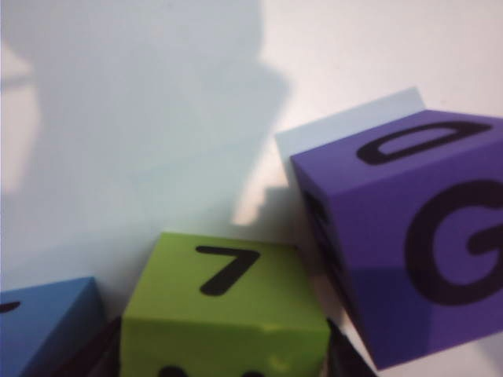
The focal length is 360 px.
From the end effector fingertips to the purple block at pixel column 404, row 194 it is 0.06 meters.
The gripper's remaining advance to be level with the blue block at pixel column 49, row 320 is 0.01 meters.
To bring the tool in line with the blue block at pixel column 49, row 320, nudge it left.
